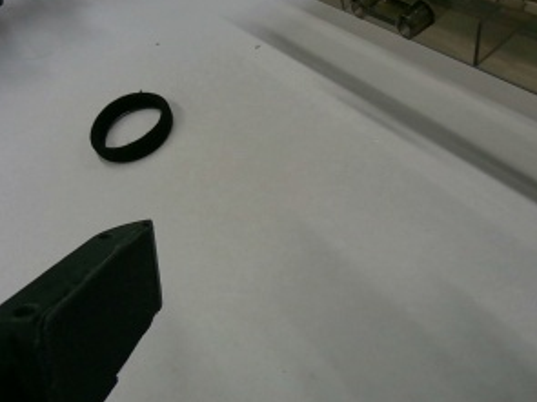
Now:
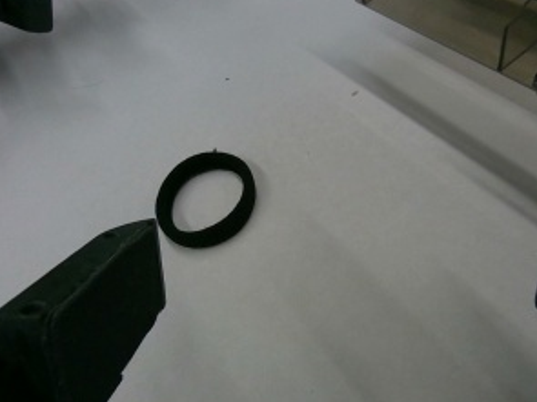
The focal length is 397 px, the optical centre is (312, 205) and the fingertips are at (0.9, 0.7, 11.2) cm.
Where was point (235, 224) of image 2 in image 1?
[154, 142]
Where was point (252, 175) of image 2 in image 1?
[170, 108]
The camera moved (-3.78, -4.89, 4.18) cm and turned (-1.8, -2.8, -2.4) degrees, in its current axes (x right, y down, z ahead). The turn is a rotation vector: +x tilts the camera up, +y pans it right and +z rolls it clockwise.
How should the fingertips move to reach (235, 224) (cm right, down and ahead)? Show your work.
Match in image 1: (154, 142)
Lens distortion: small
With the camera's turn undone = (154, 142) rotated by (1.8, 2.8, 2.4) degrees = (178, 124)
Parallax in y = 124 - 224 = -100 px
Pixels from centre = 124 - 205 = -81 px
Depth = (focal length * move down - pixels from centre * move ahead) / parallax = (397 * (-4.89) - (-81) * 4.18) / (-100) = (-1941.33 - (-338.58)) / (-100) = -1602.75 / (-100) = 16.0 cm
Right of the camera = (x - centre x) * depth / focal length = (235 - 312) * 16.0 / 397 = -3.1 cm
Down from the camera = (y - centre y) * depth / focal length = (224 - 205) * 16.0 / 397 = 0.8 cm
From the fingertips = (right, down, depth) - fingertips = (-3.1, 0.8, 16.0) - (0.9, 0.7, 11.2) = (-4.0, 0.1, 4.8) cm
Between the fingers? no
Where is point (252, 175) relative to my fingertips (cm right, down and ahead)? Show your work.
Match in image 1: (170, 108)
Lens distortion: small
With the camera's turn undone = (170, 108) rotated by (1.8, 2.8, 2.4) degrees = (195, 91)
Parallax in y = 91 - 175 = -84 px
Pixels from centre = 91 - 205 = -114 px
Depth = (focal length * move down - pixels from centre * move ahead) / parallax = (397 * (-4.89) - (-114) * 4.18) / (-84) = (-1941.33 - (-476.52)) / (-84) = -1464.81 / (-84) = 17.4 cm
Right of the camera = (x - centre x) * depth / focal length = (252 - 312) * 17.4 / 397 = -2.6 cm
Down from the camera = (y - centre y) * depth / focal length = (175 - 205) * 17.4 / 397 = -1.3 cm
From the fingertips = (right, down, depth) - fingertips = (-2.6, -1.3, 17.4) - (0.9, 0.7, 11.2) = (-3.5, -2.0, 6.2) cm
Between the fingers? no
